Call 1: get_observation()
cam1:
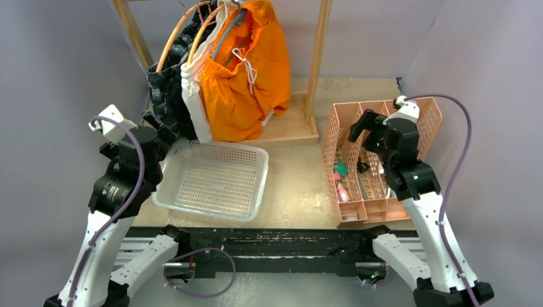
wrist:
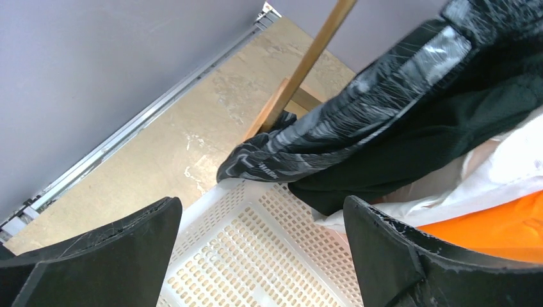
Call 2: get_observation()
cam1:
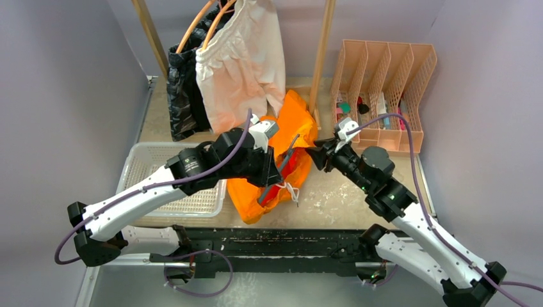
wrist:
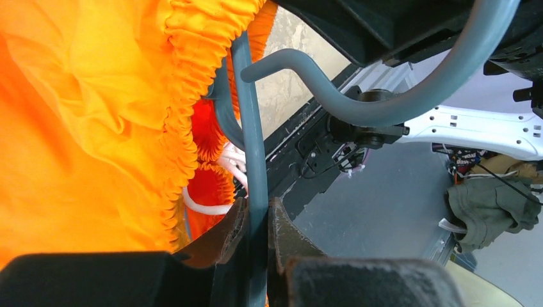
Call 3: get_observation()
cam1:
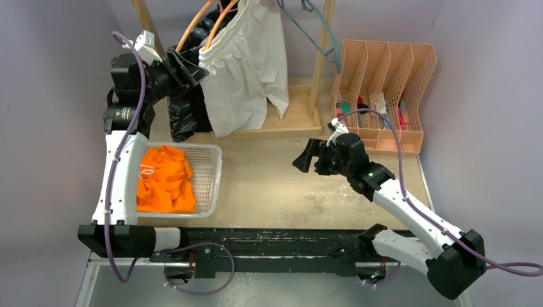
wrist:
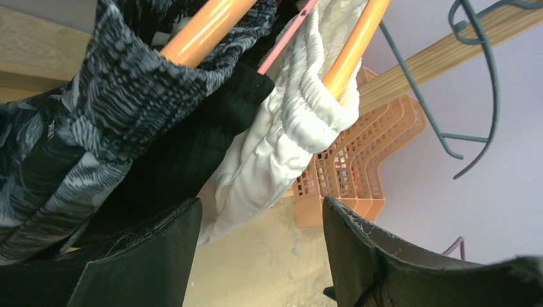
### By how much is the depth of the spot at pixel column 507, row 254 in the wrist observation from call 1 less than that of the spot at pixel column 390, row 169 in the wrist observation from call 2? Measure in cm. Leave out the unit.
44.0

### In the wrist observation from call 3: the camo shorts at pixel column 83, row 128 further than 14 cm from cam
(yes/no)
No

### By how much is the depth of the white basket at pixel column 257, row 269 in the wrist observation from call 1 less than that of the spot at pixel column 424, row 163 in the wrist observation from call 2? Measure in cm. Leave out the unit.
25.9

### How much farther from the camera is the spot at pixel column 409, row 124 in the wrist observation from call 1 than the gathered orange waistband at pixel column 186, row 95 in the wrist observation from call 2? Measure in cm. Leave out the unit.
7.3

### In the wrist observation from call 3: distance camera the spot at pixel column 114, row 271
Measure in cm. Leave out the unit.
6.7

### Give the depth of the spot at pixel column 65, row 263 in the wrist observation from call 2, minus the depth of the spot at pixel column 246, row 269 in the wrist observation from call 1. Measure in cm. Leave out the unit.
-40.7

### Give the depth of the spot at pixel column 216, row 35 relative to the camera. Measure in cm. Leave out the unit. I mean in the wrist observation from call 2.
10.5

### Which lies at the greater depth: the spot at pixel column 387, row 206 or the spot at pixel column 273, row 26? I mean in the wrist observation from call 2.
spot at pixel column 387, row 206

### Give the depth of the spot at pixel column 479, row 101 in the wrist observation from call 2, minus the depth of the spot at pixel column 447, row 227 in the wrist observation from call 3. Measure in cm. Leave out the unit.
-16.4

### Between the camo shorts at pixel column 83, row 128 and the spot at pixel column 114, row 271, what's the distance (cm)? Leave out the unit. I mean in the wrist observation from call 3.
4.8

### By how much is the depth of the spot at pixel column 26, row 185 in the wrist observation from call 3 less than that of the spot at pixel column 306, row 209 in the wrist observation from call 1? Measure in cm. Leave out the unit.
41.3

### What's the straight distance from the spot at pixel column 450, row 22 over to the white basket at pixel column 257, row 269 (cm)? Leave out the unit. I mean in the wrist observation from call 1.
42.1

